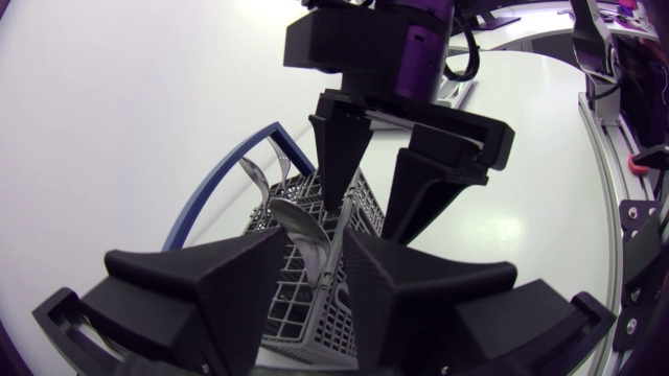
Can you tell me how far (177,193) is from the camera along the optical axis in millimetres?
622

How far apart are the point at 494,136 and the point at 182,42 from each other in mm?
848

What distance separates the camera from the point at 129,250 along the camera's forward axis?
19.89 inches

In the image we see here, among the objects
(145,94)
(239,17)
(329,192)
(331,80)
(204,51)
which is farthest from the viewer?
(331,80)

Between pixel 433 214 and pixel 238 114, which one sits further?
pixel 238 114

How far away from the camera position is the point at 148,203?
1.838 feet

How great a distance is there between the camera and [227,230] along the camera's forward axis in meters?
0.59

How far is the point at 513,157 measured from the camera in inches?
11.32

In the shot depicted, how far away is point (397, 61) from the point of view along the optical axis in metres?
0.11

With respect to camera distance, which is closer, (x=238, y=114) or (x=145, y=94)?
(x=145, y=94)

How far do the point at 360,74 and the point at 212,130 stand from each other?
0.69 m

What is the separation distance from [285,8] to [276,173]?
71.9cm

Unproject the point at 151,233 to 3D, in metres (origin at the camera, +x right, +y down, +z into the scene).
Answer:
(-0.526, 0.191, 0.559)

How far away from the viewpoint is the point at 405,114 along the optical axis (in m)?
0.13

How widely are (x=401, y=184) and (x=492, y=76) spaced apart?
648 mm

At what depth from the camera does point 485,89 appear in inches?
18.85

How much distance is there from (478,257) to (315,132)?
228mm

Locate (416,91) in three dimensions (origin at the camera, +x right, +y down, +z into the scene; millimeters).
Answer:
(50, -43, 118)

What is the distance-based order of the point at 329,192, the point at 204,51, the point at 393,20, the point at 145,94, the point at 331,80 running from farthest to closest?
1. the point at 331,80
2. the point at 204,51
3. the point at 145,94
4. the point at 329,192
5. the point at 393,20

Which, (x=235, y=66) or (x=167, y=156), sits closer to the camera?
(x=167, y=156)

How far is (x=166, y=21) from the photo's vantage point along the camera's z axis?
54.0 centimetres

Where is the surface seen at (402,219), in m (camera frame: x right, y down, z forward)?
(0.041, 0.026, 0.117)

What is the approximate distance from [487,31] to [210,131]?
139.7 cm
